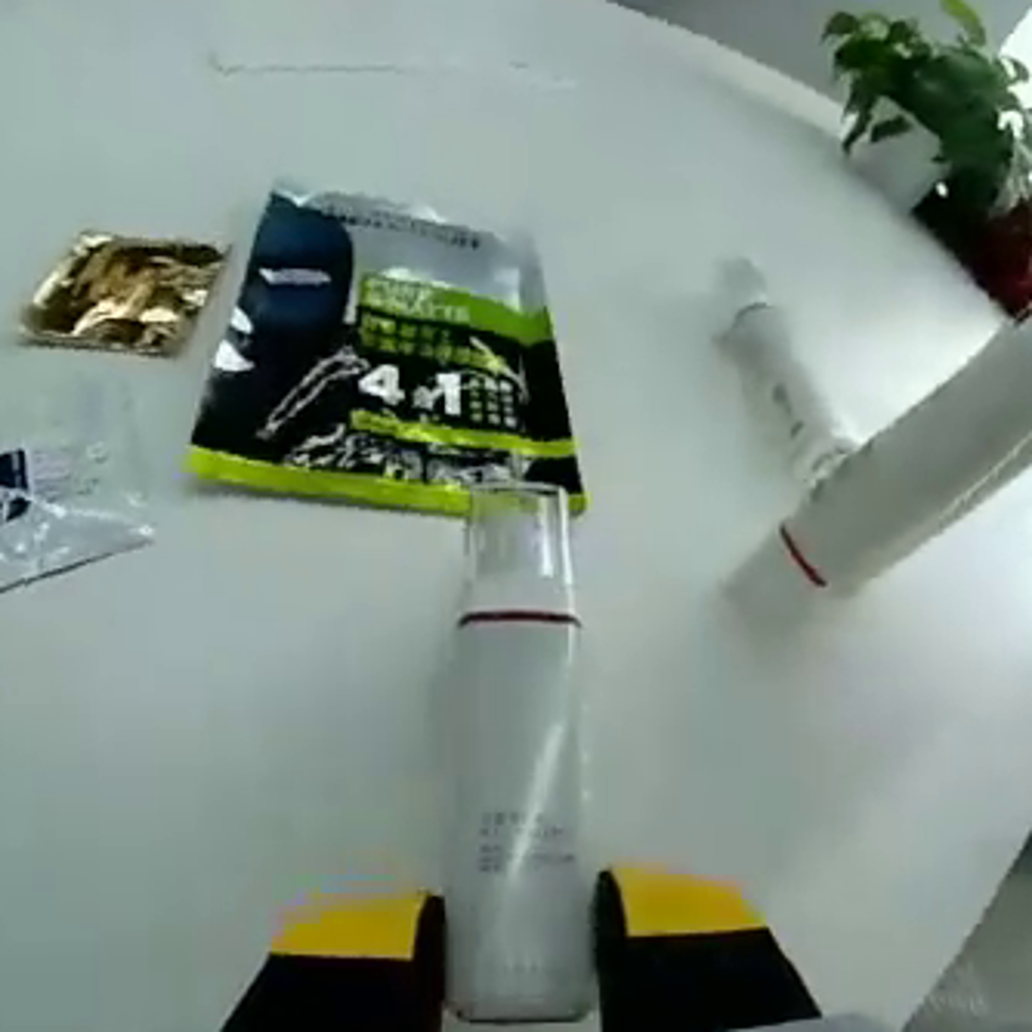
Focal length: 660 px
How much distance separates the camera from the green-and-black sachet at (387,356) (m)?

It's 0.205 m away.

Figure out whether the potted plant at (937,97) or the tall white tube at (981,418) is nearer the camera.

It looks like the tall white tube is nearer.

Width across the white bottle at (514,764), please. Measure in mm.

I'd estimate 25 mm.

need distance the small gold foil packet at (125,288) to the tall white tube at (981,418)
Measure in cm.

It comes to 26.1 cm.

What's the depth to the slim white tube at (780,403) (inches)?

Somewhere near 10.3 in.

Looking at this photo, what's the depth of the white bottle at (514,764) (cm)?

11.6 cm, roughly.

